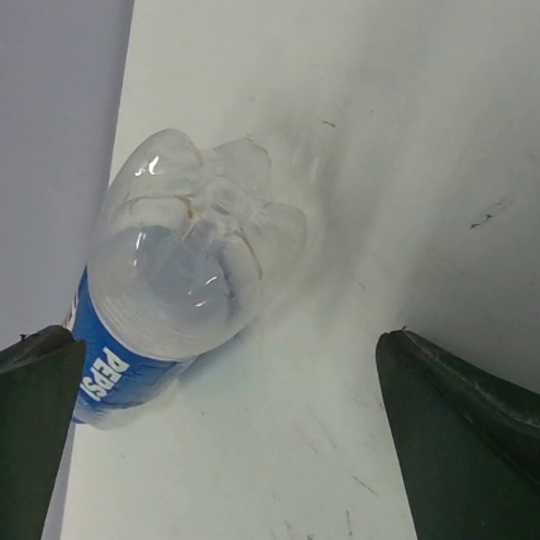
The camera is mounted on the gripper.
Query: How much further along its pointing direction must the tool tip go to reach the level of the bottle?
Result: approx. 3.2 cm
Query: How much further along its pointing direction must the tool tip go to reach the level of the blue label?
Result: approx. 2.6 cm
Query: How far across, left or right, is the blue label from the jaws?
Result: left by 4.3 cm
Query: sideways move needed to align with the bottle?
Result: left by 1.0 cm
